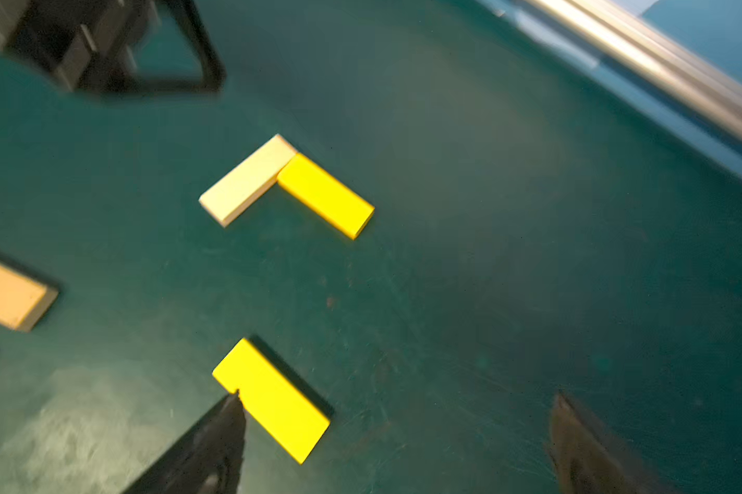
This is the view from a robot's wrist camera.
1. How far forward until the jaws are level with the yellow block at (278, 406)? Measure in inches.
4.8
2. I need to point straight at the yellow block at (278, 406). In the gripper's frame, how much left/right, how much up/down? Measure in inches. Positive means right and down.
-3.4, 5.8
